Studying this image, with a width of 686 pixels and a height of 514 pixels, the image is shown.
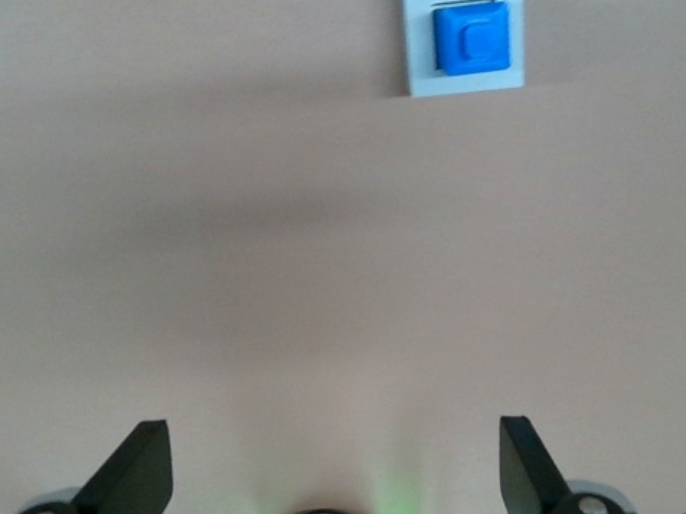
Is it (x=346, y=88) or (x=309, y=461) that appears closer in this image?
(x=346, y=88)

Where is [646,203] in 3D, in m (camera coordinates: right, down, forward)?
(0.311, -0.054, 0.547)

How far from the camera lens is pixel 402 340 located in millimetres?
628

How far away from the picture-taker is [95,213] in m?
0.585

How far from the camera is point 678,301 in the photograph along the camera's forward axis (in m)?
0.591

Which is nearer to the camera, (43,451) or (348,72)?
(348,72)

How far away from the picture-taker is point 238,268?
60.2cm

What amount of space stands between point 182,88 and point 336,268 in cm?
23.6

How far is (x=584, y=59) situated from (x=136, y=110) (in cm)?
42.9

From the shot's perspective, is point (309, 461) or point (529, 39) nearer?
point (529, 39)

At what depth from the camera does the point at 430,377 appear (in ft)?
2.120

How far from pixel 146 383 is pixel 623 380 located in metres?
0.556

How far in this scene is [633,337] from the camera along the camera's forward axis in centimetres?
61.1

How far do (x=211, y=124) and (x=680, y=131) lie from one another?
459 mm

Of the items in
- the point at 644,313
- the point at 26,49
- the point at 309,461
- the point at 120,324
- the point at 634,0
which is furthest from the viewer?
the point at 309,461

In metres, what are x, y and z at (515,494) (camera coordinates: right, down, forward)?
(0.041, 0.057, 0.134)

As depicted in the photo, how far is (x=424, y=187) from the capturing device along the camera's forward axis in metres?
0.554

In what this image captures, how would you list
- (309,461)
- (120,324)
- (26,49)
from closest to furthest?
(26,49) → (120,324) → (309,461)

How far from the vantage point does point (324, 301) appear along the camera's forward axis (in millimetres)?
613

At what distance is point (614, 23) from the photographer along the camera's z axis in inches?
18.92

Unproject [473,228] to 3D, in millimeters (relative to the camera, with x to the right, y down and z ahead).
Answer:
(135, -30, 569)

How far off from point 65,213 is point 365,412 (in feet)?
1.304

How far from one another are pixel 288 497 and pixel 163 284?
32.6 centimetres
